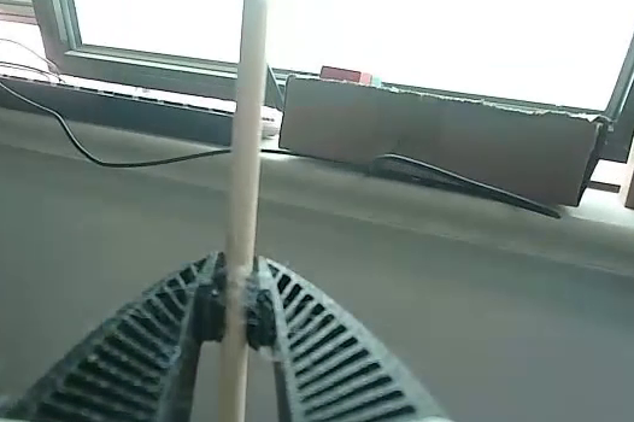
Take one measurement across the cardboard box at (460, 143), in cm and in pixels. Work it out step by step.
Real size ≈ 18.2 cm
Opposite edges: (284, 119), (594, 162)
Apparent size = √((594 − 284)² + (162 − 119)²) = 313 px
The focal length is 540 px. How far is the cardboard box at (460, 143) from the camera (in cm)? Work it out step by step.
Depth = focal length × real size / apparent size = 540 × 18.2 / 313 = 31.4 cm
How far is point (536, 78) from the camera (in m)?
0.741
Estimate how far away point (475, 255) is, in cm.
36.1
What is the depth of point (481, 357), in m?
0.365
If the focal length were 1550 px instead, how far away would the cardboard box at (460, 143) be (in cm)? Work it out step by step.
Depth = focal length × real size / apparent size = 1550 × 18.2 / 313 = 90.1 cm
